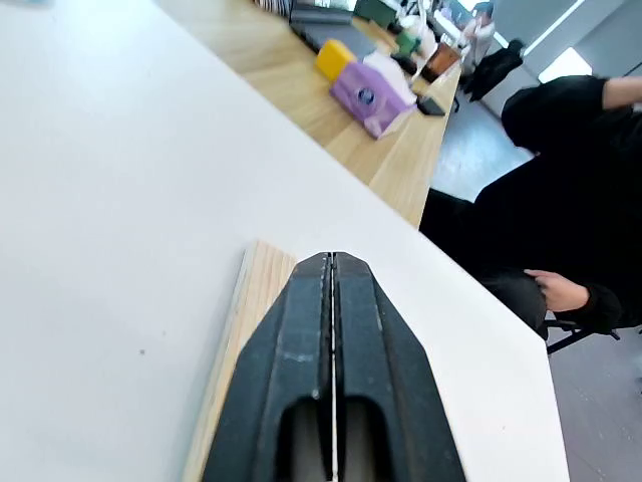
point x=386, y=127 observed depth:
20.0 in
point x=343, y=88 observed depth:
20.2 in
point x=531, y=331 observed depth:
18.7 in
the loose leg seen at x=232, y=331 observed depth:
7.2 in
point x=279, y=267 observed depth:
9.1 in
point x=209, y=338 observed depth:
7.3 in
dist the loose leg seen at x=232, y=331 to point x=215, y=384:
1.2 in
